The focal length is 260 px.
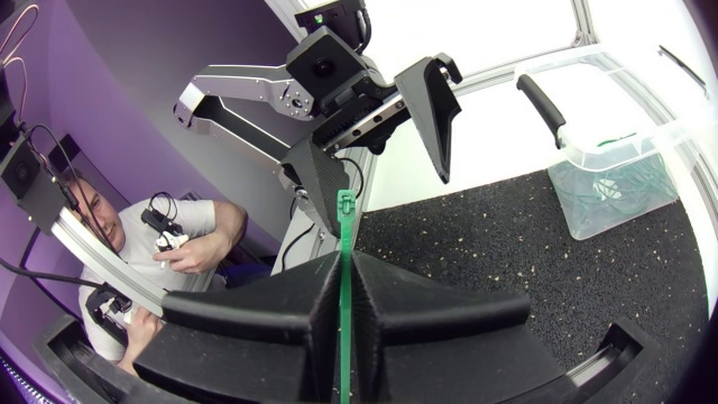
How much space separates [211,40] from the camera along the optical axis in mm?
1290

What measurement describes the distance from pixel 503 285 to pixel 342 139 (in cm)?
26.0

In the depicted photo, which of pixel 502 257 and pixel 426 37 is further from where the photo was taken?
pixel 426 37

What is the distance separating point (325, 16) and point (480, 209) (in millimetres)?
333

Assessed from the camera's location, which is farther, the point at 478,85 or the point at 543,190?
the point at 478,85

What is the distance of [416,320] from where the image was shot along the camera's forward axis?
0.036 meters

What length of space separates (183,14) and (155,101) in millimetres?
694

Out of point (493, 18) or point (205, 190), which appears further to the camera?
point (205, 190)

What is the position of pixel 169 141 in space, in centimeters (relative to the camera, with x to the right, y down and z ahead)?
(-91.7, -24.4, 106.4)

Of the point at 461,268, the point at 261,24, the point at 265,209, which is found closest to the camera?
the point at 461,268

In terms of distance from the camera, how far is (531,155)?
1.184 ft

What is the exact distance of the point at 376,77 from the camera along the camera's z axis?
0.621 ft

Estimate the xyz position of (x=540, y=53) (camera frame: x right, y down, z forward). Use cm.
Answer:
(51.9, -36.8, 46.9)

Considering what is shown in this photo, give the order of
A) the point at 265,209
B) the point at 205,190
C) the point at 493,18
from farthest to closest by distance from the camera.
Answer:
1. the point at 265,209
2. the point at 205,190
3. the point at 493,18

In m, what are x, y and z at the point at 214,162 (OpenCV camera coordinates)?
(-0.737, -0.151, 1.270)

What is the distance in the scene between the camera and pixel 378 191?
1.776ft

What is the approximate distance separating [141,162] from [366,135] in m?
1.618

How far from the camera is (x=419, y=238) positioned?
15.34 inches

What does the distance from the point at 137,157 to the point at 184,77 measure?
56.9cm

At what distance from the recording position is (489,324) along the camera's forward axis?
1.39 inches

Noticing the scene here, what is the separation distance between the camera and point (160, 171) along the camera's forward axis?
121.0 centimetres

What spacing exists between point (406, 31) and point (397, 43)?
0.137ft

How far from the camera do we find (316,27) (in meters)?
0.190
